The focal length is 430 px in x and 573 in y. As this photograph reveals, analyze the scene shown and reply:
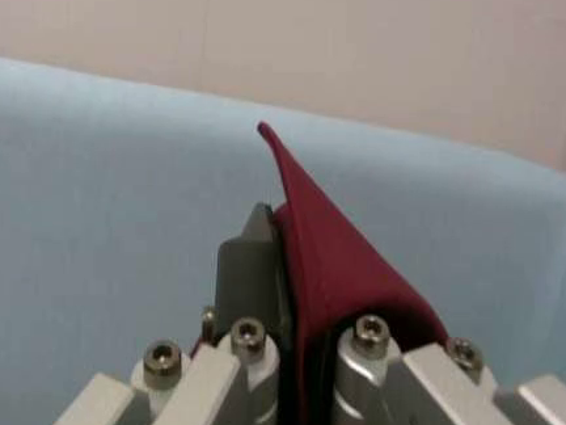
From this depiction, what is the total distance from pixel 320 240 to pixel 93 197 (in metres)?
0.438

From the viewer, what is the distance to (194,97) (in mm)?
549

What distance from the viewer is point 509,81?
79.1cm

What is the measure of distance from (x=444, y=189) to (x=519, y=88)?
27.8 centimetres

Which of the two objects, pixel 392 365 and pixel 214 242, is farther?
pixel 214 242

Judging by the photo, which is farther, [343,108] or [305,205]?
[343,108]

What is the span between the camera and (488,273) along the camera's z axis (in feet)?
2.280

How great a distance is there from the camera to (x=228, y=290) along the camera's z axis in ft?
0.336

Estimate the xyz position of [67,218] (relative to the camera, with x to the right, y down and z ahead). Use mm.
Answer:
(-255, 5, 472)

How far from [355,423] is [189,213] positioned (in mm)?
452

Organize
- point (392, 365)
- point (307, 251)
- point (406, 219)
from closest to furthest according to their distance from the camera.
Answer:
point (392, 365)
point (307, 251)
point (406, 219)

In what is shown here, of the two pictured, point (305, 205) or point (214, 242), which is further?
point (214, 242)

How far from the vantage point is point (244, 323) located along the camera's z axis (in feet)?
0.293

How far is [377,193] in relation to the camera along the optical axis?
607 millimetres

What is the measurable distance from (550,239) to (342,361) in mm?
758

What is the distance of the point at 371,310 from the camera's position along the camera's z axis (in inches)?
3.92

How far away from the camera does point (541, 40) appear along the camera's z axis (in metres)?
0.789

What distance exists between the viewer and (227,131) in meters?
0.535

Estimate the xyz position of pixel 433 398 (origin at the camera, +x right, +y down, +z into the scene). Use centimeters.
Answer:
(2.4, 2.3, 7.2)

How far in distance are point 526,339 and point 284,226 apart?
75.8 cm

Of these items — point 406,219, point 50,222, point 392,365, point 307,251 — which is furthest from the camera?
point 406,219

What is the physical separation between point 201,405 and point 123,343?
49.4 centimetres

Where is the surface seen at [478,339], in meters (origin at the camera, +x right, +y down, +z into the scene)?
(0.315, 0.155, 0.714)
